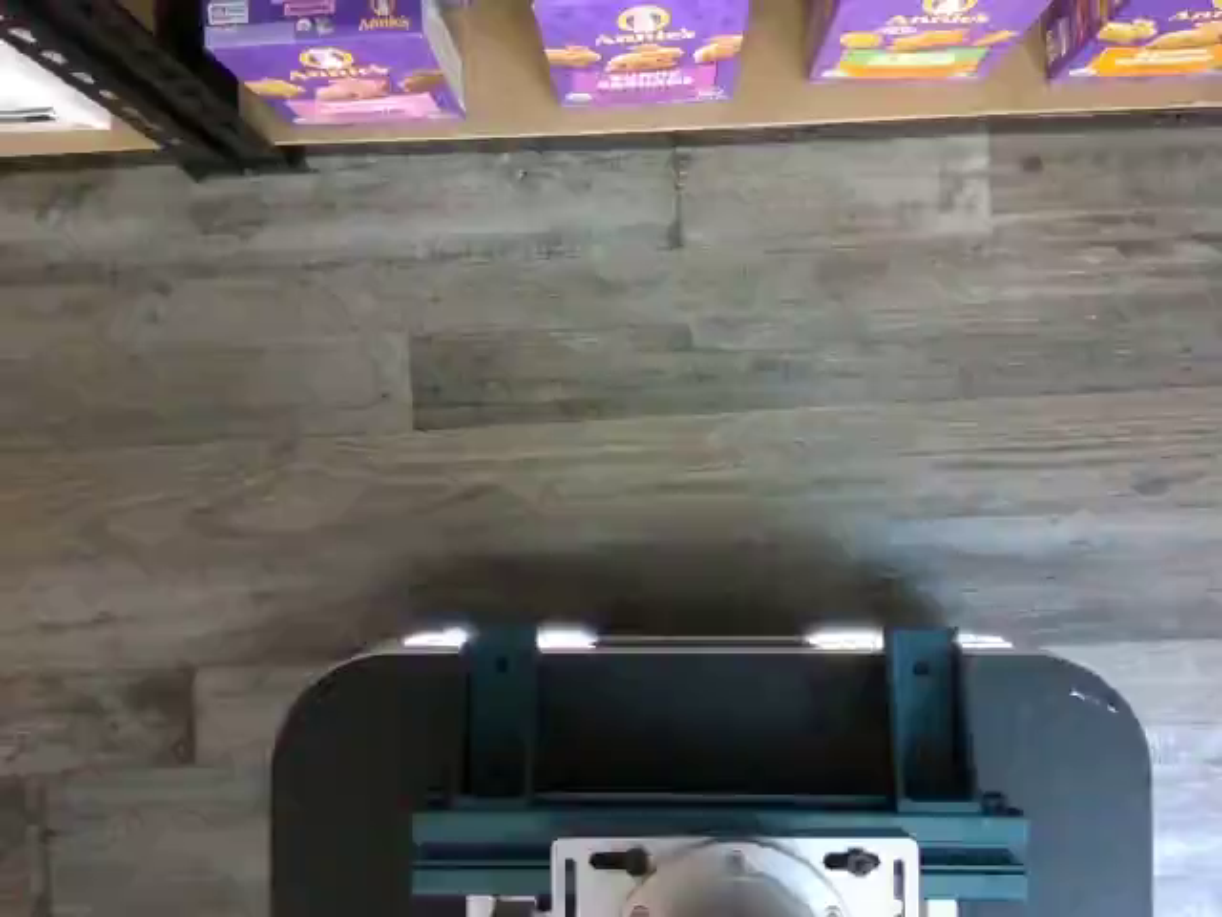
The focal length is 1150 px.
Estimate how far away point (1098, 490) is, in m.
0.983
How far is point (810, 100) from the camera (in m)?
0.923
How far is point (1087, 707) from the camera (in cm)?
64.4
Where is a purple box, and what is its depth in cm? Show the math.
Location: (613, 52)
Endpoints: (547, 53), (737, 53)
Size in the image = 737 − 547 = 190 px
Physical size ≈ 13.5 cm
Distance from the camera = focal length × physical size / size in the image = 1150 × 13.5 / 190 = 81.7 cm
